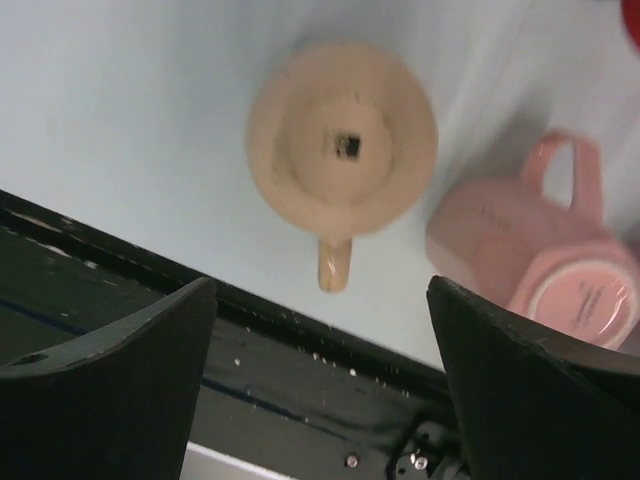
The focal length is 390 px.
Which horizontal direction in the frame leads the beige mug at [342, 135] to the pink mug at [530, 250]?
Right.
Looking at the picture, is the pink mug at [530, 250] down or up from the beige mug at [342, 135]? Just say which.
Down.
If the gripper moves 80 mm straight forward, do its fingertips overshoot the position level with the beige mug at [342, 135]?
Yes.
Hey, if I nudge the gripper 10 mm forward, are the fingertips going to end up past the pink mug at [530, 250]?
No.
